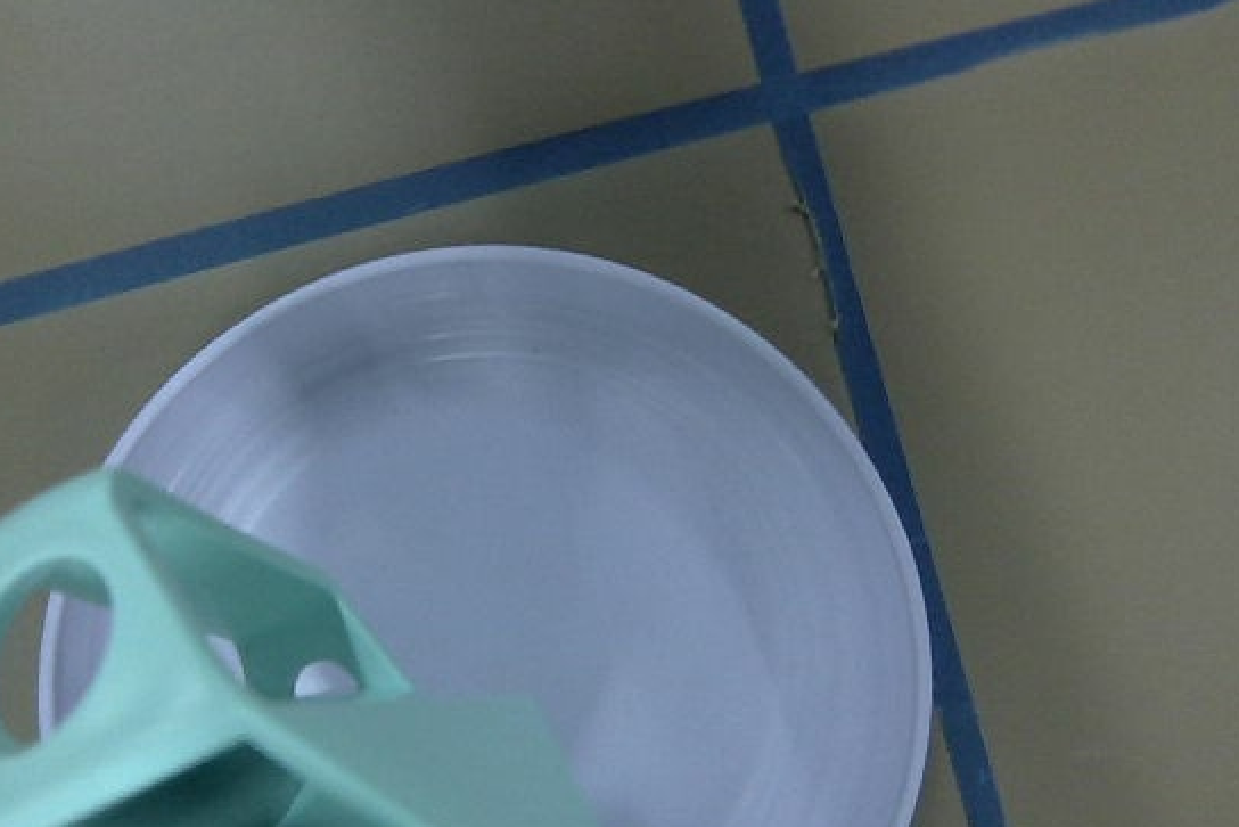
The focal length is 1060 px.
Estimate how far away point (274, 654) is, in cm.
17.9
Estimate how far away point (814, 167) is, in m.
0.27
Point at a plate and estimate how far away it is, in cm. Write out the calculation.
Location: (586, 504)
Edges: (299, 291), (917, 788)
Span in the image = √((917 - 299)² + (788 - 291)²) = 793 px
Actual span ≈ 18.1 cm
Depth = focal length × actual span / span in the image = 1060 × 18.1 / 793 = 24.2 cm
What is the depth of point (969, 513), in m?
0.27
